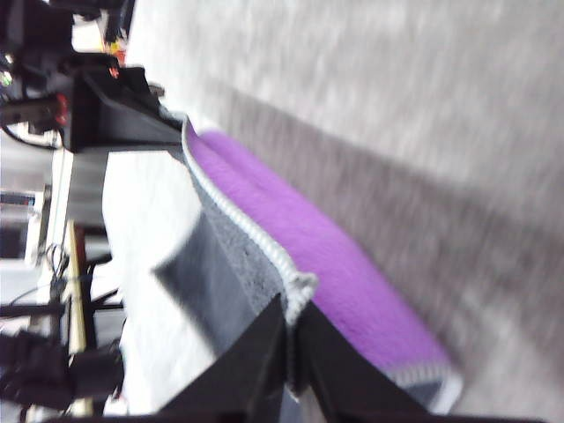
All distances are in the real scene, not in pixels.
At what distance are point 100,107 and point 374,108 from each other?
18.2 cm

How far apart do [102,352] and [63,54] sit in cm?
42.2

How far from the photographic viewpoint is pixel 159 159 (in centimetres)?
47.1

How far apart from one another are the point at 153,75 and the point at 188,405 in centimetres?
53.9

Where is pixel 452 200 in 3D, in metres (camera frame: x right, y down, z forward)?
(0.058, -0.004, 0.143)

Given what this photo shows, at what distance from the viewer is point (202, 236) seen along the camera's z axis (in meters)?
0.32

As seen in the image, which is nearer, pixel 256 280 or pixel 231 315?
pixel 256 280

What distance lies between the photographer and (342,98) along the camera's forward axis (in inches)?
7.87

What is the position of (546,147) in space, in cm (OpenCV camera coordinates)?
(7.6, -1.9, 11.9)

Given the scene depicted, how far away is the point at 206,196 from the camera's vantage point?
0.19 meters

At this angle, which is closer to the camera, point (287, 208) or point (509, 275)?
point (509, 275)

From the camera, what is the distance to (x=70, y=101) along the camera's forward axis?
0.25 meters

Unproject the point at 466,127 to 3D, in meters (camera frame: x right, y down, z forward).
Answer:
(0.063, -0.029, 0.142)

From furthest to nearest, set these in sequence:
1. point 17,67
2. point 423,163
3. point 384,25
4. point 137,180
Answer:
1. point 137,180
2. point 17,67
3. point 384,25
4. point 423,163

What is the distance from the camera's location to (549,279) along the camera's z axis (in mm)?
115

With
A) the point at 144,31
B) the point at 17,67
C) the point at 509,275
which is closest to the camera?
the point at 509,275

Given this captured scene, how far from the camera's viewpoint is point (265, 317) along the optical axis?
0.10 meters

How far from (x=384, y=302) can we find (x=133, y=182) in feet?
1.67

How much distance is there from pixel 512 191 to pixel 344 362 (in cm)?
8.3

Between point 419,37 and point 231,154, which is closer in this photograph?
point 419,37

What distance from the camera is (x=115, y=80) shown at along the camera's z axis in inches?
10.43

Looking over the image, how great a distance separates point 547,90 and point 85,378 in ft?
1.88

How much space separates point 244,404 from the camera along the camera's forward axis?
6.8 cm
